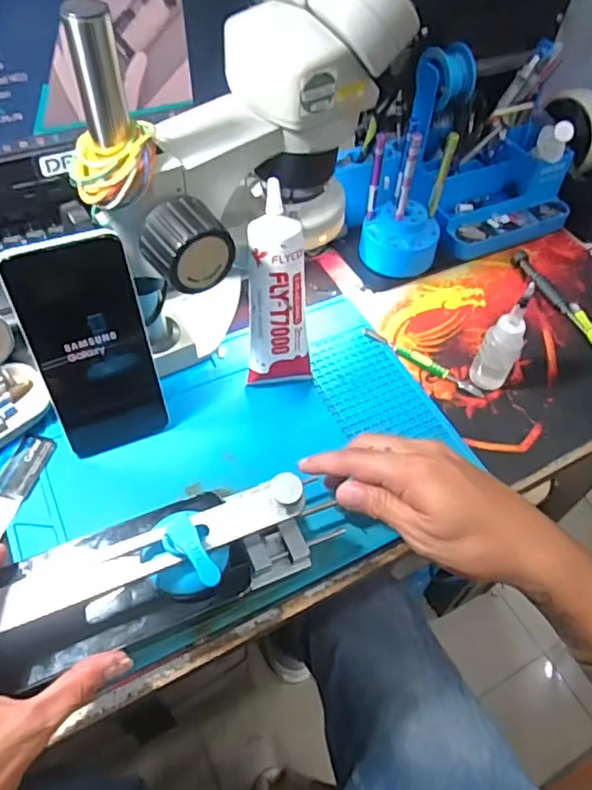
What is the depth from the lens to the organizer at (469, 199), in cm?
58.3
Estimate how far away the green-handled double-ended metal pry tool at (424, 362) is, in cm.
52.4
